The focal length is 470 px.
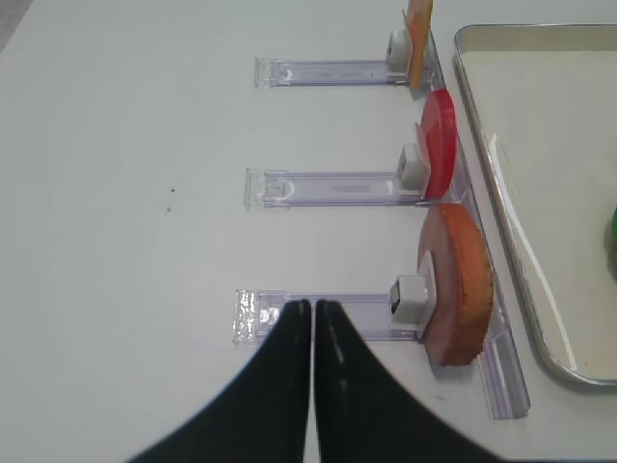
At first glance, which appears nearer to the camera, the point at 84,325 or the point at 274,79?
the point at 84,325

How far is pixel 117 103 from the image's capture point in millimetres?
475

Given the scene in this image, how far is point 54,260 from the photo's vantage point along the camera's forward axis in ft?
1.212

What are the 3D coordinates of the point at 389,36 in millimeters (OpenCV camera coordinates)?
(84, -181, 496)

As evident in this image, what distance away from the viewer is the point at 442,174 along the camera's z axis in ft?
1.146

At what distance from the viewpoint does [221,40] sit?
1.744ft

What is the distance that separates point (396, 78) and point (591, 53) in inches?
7.72

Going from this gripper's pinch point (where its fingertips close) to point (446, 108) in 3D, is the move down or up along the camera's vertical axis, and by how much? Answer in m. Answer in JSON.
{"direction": "up", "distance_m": 0.099}

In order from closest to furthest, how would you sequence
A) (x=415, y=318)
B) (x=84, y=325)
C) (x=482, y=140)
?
(x=415, y=318)
(x=84, y=325)
(x=482, y=140)

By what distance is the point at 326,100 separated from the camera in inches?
18.38

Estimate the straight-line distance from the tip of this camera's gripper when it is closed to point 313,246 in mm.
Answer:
245

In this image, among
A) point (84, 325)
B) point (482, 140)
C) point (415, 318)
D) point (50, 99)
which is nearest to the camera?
point (415, 318)

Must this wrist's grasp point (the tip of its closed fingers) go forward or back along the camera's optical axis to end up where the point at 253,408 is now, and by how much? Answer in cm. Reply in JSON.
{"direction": "back", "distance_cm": 5.0}

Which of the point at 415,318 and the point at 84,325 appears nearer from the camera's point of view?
the point at 415,318

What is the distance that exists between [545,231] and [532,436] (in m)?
0.146

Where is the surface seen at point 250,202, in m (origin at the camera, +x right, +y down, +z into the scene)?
(-0.050, -0.006, 0.394)

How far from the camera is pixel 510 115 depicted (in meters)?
0.431

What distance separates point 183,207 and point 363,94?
0.687ft

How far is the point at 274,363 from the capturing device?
3.37 inches

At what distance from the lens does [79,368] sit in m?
0.319

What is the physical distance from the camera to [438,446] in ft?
0.198

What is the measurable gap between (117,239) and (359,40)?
0.331 metres

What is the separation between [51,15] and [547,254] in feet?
1.948

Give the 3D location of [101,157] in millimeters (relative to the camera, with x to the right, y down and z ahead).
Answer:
(-189, -47, 433)

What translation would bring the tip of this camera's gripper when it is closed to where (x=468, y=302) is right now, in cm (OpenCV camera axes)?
(8.0, 1.9, 12.1)

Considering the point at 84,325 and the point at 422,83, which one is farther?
the point at 422,83

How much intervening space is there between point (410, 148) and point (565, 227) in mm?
130
